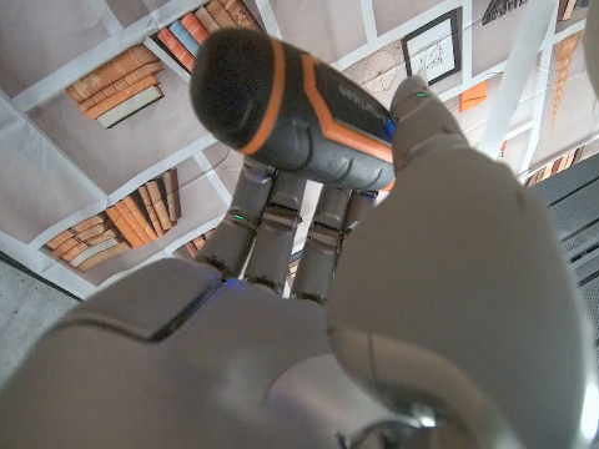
Measured from the camera, the point at (575, 202) is seventy-seven inches away.
Measured from the camera, the point at (152, 157) is nineteen inches away.
Measured from the camera, the point at (95, 190) is nineteen inches away.
Measured from the camera, the point at (63, 178) is eighteen inches away.
Measured from the camera, the point at (35, 131) is sixteen inches away.
